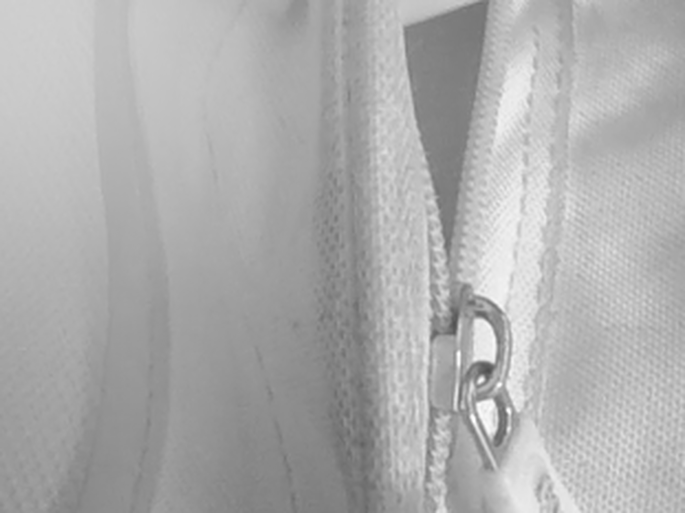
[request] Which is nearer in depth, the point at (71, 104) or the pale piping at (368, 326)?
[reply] the pale piping at (368, 326)
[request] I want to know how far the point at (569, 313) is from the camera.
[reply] around 4.6 inches
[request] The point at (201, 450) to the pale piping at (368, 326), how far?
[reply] around 1.6 inches
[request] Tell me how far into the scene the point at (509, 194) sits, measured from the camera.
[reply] around 4.7 inches
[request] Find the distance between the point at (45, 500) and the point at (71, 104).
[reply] around 2.4 inches
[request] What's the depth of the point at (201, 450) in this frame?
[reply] around 4.2 inches
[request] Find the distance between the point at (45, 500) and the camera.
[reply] around 4.2 inches
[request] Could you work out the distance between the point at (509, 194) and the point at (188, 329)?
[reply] around 1.8 inches
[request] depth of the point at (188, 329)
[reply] around 4.4 inches
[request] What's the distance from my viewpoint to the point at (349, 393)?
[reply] around 3.0 inches
